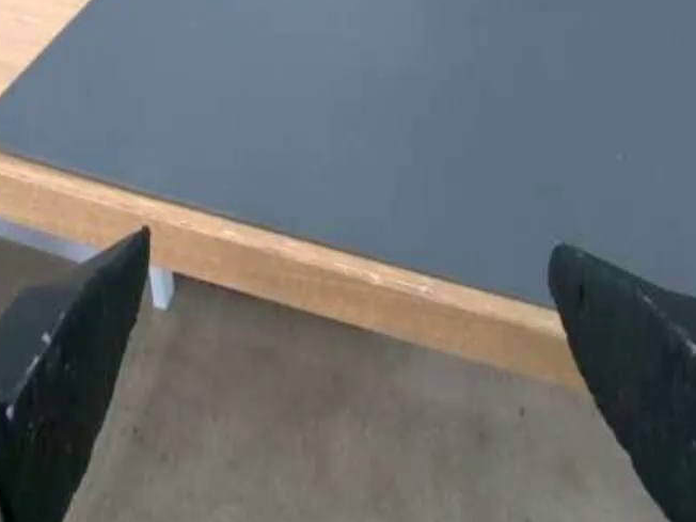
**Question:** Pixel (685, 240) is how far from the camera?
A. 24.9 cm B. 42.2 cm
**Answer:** A

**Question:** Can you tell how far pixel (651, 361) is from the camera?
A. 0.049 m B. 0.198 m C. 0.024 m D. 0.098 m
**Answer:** D

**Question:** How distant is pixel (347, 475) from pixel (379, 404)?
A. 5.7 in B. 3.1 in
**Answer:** A

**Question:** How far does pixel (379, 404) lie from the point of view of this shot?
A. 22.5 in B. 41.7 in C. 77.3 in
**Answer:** B

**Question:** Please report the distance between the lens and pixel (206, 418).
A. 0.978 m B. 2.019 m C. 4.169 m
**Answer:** A

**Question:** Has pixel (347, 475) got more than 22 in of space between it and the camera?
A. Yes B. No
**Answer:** A

